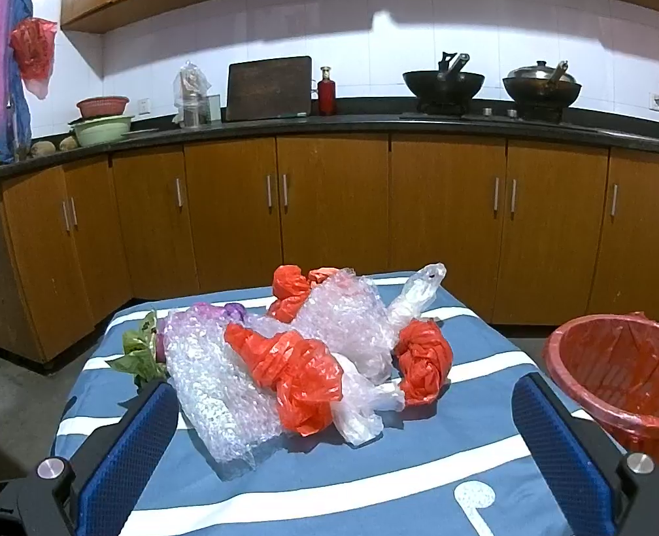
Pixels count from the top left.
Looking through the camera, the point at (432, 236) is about 4.2 feet away.
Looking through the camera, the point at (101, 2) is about 4.6 feet away.
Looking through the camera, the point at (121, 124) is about 5.9 feet away.
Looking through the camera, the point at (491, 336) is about 1.6 feet away.
